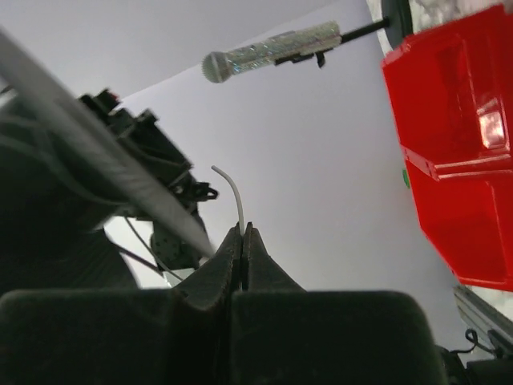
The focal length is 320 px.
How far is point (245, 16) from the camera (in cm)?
76.9
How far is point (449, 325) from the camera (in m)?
0.70
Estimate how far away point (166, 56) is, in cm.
83.5
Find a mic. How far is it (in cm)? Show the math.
Position in the image: (294, 46)
Opposite edges: (204, 73), (341, 40)
Size in pixels = √((341 - 204)² + (73 - 40)²) = 141 px
Actual size ≈ 23.2 cm
Distance = focal length × actual size / size in pixels = 320 × 23.2 / 141 = 52.7 cm
